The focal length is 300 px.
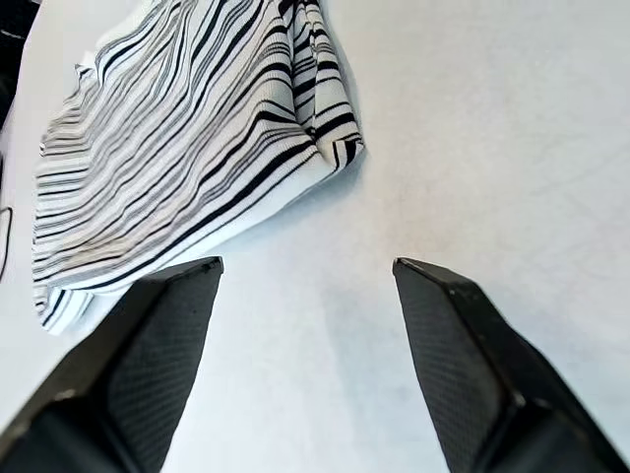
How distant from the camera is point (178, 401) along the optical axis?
74 millimetres

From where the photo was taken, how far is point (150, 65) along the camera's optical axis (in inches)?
10.06

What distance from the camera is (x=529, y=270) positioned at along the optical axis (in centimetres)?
10.2

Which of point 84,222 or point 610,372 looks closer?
point 610,372

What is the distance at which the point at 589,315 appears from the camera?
3.64 inches

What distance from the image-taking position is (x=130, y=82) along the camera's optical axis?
27.2 cm

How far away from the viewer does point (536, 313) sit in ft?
0.33

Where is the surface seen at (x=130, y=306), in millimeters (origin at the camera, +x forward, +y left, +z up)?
(63, 39, -11)

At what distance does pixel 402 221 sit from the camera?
0.13 m

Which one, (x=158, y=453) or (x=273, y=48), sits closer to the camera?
(x=158, y=453)

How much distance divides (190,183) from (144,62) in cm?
16.2

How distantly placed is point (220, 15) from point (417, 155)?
17.7 centimetres

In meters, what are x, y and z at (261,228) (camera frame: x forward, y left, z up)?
(0.168, 0.032, 0.014)

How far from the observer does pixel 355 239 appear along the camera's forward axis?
0.450 feet

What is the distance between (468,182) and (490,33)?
0.06 meters

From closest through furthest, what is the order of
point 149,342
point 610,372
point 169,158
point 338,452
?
1. point 149,342
2. point 610,372
3. point 338,452
4. point 169,158

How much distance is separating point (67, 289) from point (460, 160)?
1.003 ft

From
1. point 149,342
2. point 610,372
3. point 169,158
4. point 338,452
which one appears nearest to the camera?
point 149,342

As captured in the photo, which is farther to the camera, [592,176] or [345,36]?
[345,36]

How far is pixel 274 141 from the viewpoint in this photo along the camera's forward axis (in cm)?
14.3

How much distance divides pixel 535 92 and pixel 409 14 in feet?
0.24

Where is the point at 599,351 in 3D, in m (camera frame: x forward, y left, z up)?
(0.090, -0.086, -0.030)

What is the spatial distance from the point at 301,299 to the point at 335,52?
0.421 ft
